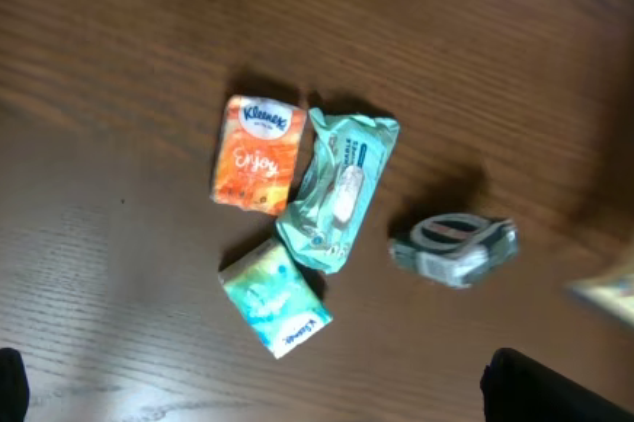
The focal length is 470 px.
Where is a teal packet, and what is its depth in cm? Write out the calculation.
Location: (320, 221)
Endpoints: (306, 265), (355, 115)
Size in pixels = sqrt((355 - 306)^2 + (265 - 115)^2) = 158 px
True size: about 10.9 cm
Depth = focal length * true size / size in pixels = 470 * 10.9 / 158 = 32.4 cm
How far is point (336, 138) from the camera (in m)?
0.326
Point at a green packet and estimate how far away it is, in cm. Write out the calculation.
Location: (281, 309)
Endpoints: (246, 257), (303, 341)
Size in pixels = sqrt((303 - 246)^2 + (341 - 257)^2) = 102 px
True size: about 7.5 cm
Depth = focal length * true size / size in pixels = 470 * 7.5 / 102 = 34.6 cm
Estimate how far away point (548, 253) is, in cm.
41.1
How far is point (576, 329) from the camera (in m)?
0.432
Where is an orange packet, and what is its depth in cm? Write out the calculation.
Location: (265, 122)
Endpoints: (244, 208), (269, 99)
Size in pixels = sqrt((269 - 244)^2 + (208 - 99)^2) = 112 px
True size: about 7.5 cm
Depth = focal length * true size / size in pixels = 470 * 7.5 / 112 = 31.5 cm
